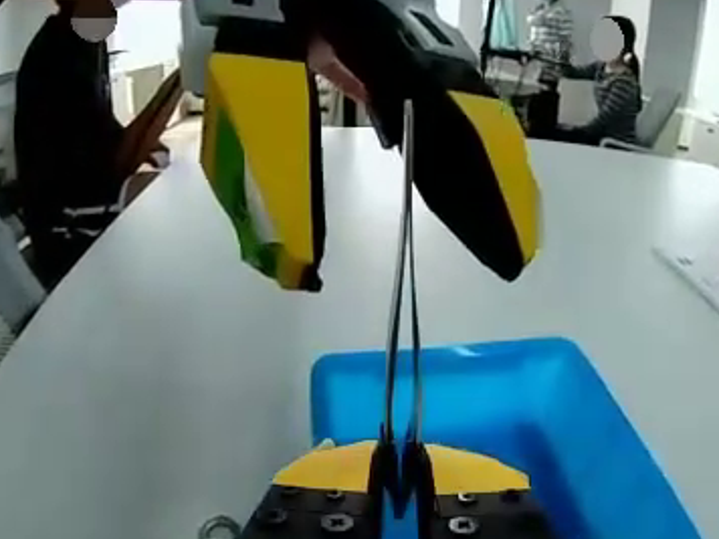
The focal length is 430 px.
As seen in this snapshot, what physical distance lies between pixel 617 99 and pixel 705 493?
82.70 inches

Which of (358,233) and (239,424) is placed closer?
(239,424)

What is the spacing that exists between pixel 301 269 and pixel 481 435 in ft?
0.511

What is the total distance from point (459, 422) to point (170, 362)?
0.168 m

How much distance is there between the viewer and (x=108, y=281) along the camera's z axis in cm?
30.4

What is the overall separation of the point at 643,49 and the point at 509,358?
4.207 metres

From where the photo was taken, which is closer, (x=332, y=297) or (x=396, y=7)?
(x=396, y=7)

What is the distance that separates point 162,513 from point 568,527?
0.176 meters

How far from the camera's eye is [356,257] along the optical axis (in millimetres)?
347

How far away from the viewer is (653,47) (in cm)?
283.8

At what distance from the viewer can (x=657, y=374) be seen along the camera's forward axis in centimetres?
22.2

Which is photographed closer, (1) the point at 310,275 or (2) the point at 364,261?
(1) the point at 310,275

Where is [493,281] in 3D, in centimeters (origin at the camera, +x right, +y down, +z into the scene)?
(10.3, 1.0, 31.8)

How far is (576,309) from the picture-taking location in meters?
0.286

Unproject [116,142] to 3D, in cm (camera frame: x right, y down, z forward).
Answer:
(-48.8, -24.3, 72.1)

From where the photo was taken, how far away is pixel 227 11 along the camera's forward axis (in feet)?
0.310

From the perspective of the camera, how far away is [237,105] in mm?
82

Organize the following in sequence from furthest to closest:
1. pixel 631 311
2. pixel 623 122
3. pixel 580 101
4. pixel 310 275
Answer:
1. pixel 580 101
2. pixel 623 122
3. pixel 631 311
4. pixel 310 275

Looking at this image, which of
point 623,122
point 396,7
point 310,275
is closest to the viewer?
point 310,275

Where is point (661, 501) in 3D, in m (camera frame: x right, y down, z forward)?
(0.104, 0.085, 0.106)

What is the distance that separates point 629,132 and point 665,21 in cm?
238.3

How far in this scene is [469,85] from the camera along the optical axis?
0.106 meters

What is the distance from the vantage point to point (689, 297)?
11.64 inches
